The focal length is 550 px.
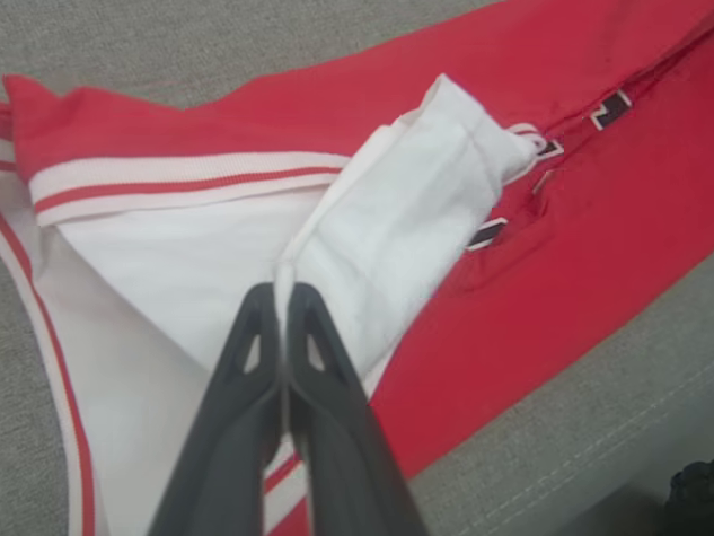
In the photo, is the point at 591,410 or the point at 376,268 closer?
the point at 376,268

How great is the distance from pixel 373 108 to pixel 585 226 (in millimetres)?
104

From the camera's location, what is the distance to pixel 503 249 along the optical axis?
22.5 centimetres

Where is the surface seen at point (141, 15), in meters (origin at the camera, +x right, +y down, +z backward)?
(-0.095, -0.112, -0.234)

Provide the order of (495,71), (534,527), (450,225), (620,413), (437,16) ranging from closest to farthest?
(450,225)
(534,527)
(620,413)
(495,71)
(437,16)

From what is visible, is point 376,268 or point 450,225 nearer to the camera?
point 376,268

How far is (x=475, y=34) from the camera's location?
0.249m

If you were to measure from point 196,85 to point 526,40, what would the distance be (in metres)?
0.147

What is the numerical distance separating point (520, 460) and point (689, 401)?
3.11 inches

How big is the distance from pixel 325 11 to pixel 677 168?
0.180 meters

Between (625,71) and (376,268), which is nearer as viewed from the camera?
(376,268)

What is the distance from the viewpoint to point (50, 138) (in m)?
0.144

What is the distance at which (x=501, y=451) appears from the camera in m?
0.200

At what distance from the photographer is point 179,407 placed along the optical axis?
170 millimetres

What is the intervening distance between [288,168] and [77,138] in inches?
2.49

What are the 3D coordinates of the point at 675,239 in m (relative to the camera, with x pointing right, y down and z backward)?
(0.137, -0.012, -0.255)

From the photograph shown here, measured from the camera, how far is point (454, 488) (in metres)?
0.191

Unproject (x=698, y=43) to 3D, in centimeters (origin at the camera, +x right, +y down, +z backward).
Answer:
(17.8, -11.7, -30.3)

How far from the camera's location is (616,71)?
10.14 inches

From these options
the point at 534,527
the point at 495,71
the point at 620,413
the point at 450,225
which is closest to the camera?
the point at 450,225

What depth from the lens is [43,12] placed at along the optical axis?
0.222 metres

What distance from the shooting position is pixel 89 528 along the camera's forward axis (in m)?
0.159

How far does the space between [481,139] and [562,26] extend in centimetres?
13.3
